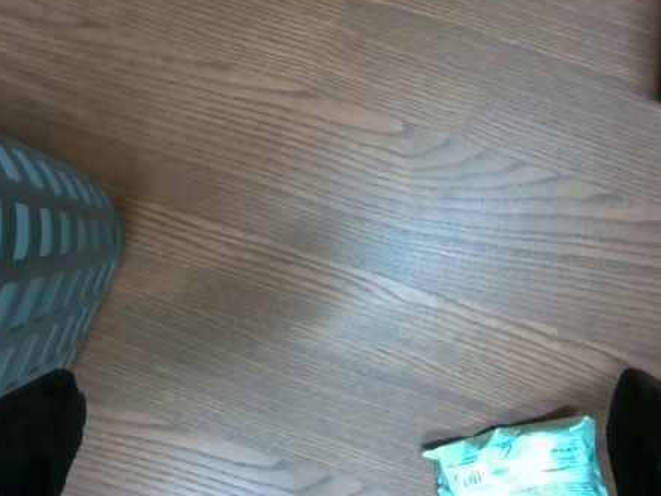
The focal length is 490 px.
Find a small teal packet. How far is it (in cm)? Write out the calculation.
Pixel: (532, 459)
Edge pixels: (424, 456), (595, 456)
Size in the image = 595 − 424 = 171 px
Real size ≈ 12.6 cm
Depth = focal length × real size ÷ size in the image = 490 × 12.6 ÷ 171 = 36.1 cm
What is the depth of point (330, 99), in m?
0.39
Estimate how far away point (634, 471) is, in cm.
8.8
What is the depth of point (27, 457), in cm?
7.7
